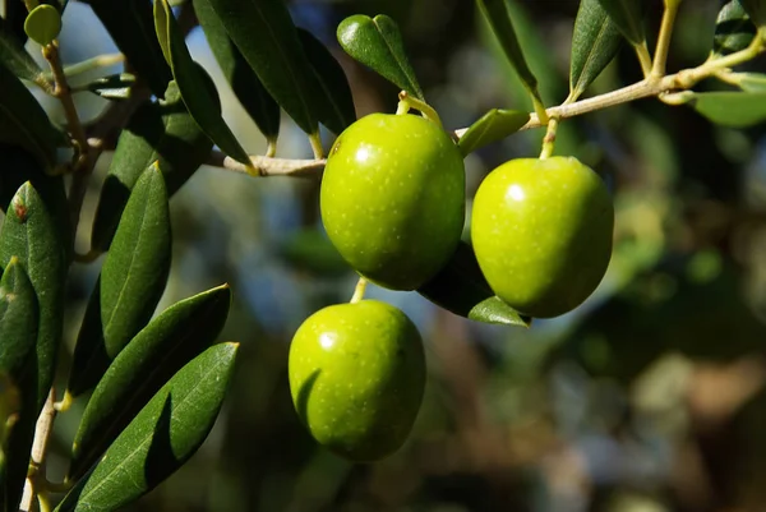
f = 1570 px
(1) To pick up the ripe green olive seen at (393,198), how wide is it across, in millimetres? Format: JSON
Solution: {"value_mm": 19}
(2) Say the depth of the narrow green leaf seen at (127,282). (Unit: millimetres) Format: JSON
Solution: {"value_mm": 228}
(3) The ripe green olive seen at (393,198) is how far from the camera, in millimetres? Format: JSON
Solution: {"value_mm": 211}
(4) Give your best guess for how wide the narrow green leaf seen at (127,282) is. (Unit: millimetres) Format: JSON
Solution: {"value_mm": 9}
